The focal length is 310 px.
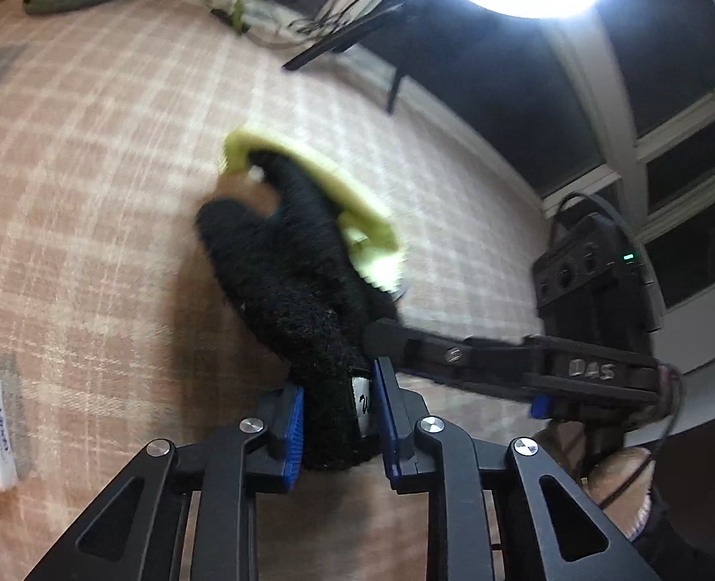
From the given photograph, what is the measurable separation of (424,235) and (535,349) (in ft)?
0.796

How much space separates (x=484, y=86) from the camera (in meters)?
0.511

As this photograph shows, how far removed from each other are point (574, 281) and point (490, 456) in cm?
13.2

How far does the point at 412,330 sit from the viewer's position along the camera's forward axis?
0.418 ft

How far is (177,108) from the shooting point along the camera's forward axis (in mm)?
185

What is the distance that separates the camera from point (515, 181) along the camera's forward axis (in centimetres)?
77.7

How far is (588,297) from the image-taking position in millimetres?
138

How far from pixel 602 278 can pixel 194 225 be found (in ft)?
0.763

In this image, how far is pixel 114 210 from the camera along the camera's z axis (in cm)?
13.4

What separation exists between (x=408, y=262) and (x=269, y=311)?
0.195m

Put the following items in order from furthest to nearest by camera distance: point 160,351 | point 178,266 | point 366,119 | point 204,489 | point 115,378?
1. point 366,119
2. point 178,266
3. point 160,351
4. point 115,378
5. point 204,489

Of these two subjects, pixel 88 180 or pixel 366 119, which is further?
pixel 366 119

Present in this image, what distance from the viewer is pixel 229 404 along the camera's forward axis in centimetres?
14.5

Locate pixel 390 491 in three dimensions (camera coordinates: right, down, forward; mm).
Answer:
(24, 139, 183)

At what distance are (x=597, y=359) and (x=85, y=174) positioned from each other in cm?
27.3

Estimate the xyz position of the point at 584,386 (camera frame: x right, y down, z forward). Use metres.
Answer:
(0.083, 0.035, 0.087)

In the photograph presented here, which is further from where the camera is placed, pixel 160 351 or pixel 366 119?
pixel 366 119

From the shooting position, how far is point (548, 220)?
94.0 cm

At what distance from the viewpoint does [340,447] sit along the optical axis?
0.102m

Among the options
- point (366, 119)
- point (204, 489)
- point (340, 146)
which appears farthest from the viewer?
point (366, 119)

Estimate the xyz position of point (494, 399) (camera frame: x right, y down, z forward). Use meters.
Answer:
(0.151, 0.119, 0.304)

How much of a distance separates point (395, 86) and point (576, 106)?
550 mm

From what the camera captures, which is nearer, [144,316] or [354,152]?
[144,316]
